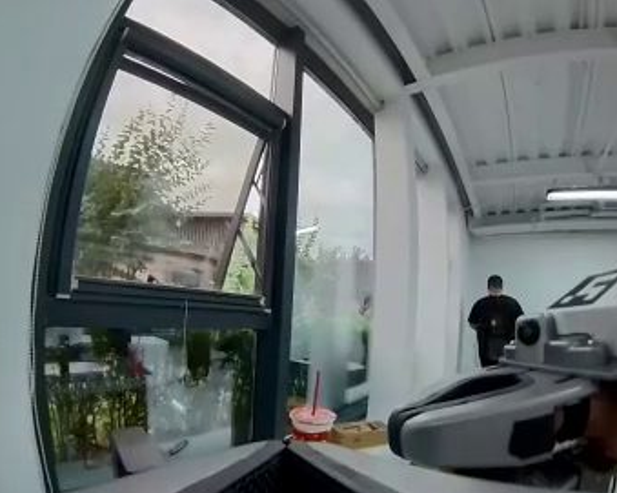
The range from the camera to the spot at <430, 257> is 243 centimeters.
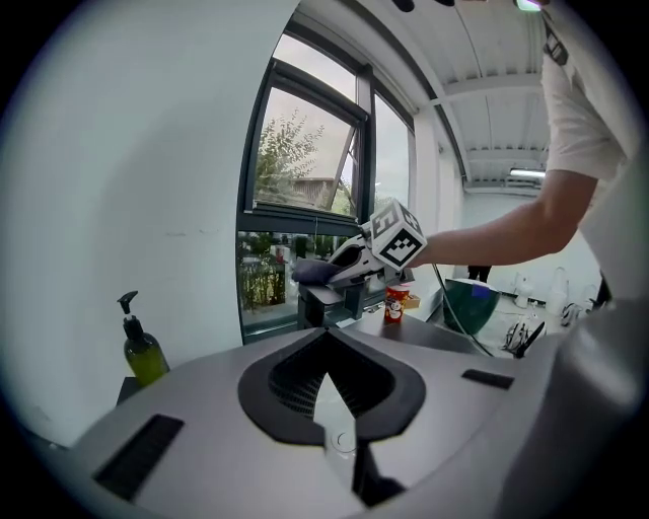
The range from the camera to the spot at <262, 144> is 59 centimeters.
